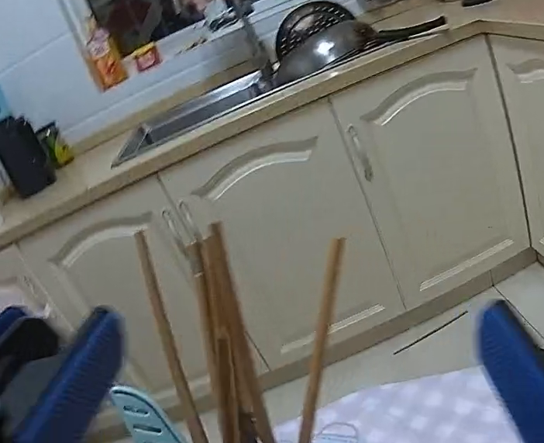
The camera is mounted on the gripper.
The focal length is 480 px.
Quick one: depth of the point at (244,46)? (Unit: feet)
Answer: 5.0
How far does the camera sit from the point at (517,186)? (Unit: feet)
Answer: 4.0
Tell me how far it is between the point at (465,236) and the point at (151,139). (Unit: feet)
Answer: 3.1
Please compute the straight-line distance between the point at (445,237) and the point at (244,46). (Unit: feet)
Answer: 2.9
Which one's further back, the point at (255,219) or the point at (151,139)?
Answer: point at (151,139)
If I drew a straight line from the point at (255,219) to the point at (20,295), how long would it be? (Unit: feet)
Answer: 2.2
